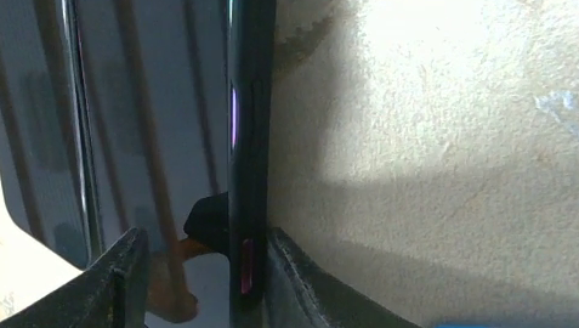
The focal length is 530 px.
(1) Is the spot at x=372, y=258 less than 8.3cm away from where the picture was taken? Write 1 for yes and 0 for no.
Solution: 0
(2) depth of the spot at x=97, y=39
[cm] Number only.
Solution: 16
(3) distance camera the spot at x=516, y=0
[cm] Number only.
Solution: 10
